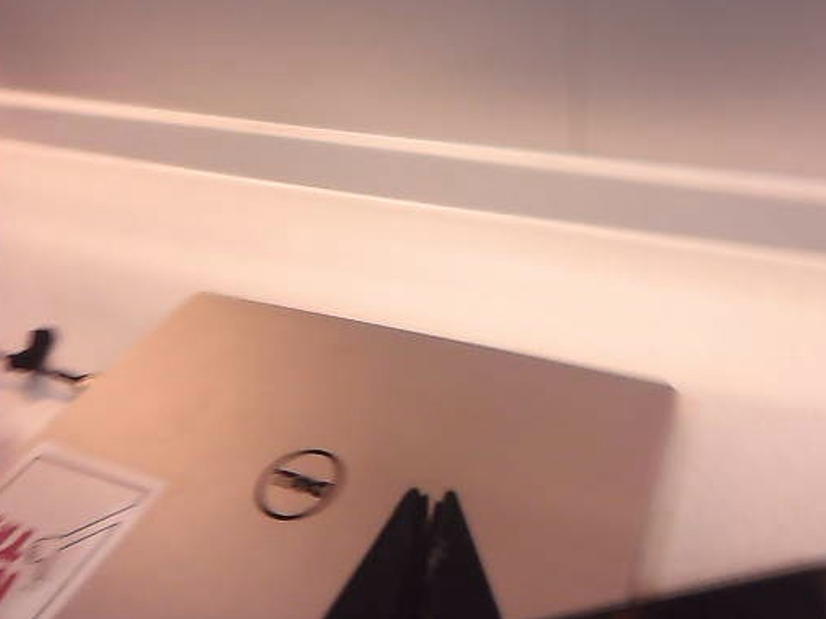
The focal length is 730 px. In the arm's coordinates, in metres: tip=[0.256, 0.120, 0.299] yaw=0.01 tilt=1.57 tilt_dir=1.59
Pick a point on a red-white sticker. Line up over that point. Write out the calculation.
Red-white sticker: pixel (42, 529)
Spot straight below the gripper: below the picture
Offset right in the picture ≈ -0.226 m
Offset up in the picture ≈ 0.155 m
Picture right, in the arm's axes = (cos(yaw), sin(yaw)) = (cos(0.01), sin(0.01)) = (1.000, 0.010)
Picture up, in the arm's axes = (-sin(yaw), cos(yaw)) = (-0.010, 1.000)
Move = offset right × picture right + offset up × picture up = -0.226 × (1.000, 0.010) + 0.155 × (-0.010, 1.000) = (-0.228, 0.153) m
New position = tip + move = (0.256, 0.120) + (-0.228, 0.153) = (0.028, 0.273) m
Distance to move = √((-0.228)² + 0.153²) = 0.275 m
Lined up before moving (within 0.02 m)? 0.275 ≥ 0.02, so no
